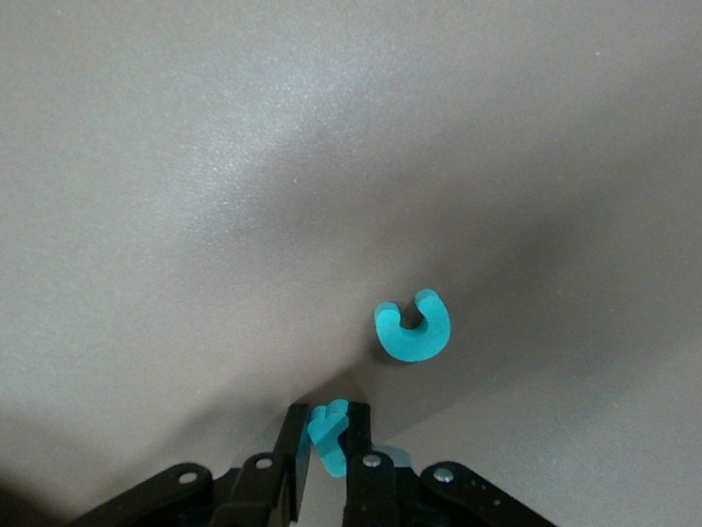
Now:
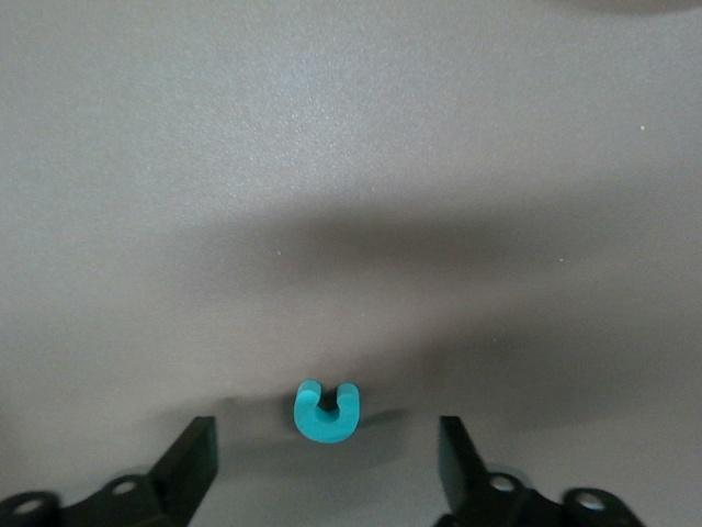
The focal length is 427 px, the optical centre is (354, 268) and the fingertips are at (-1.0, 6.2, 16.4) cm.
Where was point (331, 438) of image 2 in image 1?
[431, 350]
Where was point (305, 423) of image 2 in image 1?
[396, 346]
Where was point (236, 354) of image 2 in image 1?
[296, 307]
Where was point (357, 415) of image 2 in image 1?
[446, 316]
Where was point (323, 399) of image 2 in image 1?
[404, 317]
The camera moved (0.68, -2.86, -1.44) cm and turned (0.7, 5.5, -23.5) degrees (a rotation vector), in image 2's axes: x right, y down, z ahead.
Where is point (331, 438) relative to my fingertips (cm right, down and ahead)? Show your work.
Same point in image 1: (431, 350)
Lens distortion: small
With the camera's turn undone = (431, 350) rotated by (-0.7, -5.5, 23.5) degrees = (351, 370)
Parallax in y = 370 - 438 = -68 px
Pixels from centre = 370 - 268 = 102 px
Depth = (focal length * move down - pixels from centre * move ahead) / parallax = (427 * (-2.86) - 102 * (-1.44)) / (-68) = (-1221.22 - (-146.88)) / (-68) = -1074.34 / (-68) = 15.8 cm
Right of the camera = (x - centre x) * depth / focal length = (331 - 354) * 15.8 / 427 = -0.9 cm
Down from the camera = (y - centre y) * depth / focal length = (438 - 268) * 15.8 / 427 = 6.3 cm
Offset = (right, down, depth) - fingertips = (-0.9, 6.3, 15.8) - (-1.0, 6.2, 16.4) = (0.1, 0.1, -0.6) cm
If I closed now, would that point be between the fingertips? yes
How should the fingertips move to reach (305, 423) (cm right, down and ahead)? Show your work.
Same point in image 1: (396, 346)
Lens distortion: small
With the camera's turn undone = (396, 346) rotated by (-0.7, -5.5, 23.5) degrees = (320, 353)
Parallax in y = 353 - 423 = -70 px
Pixels from centre = 353 - 268 = 85 px
Depth = (focal length * move down - pixels from centre * move ahead) / parallax = (427 * (-2.86) - 85 * (-1.44)) / (-70) = (-1221.22 - (-122.4)) / (-70) = -1098.82 / (-70) = 15.7 cm
Right of the camera = (x - centre x) * depth / focal length = (305 - 354) * 15.7 / 427 = -1.8 cm
Down from the camera = (y - centre y) * depth / focal length = (423 - 268) * 15.7 / 427 = 5.7 cm
Offset = (right, down, depth) - fingertips = (-1.8, 5.7, 15.7) - (-1.0, 6.2, 16.4) = (-0.8, -0.5, -0.7) cm
If I closed now, would that point be between the fingertips? yes
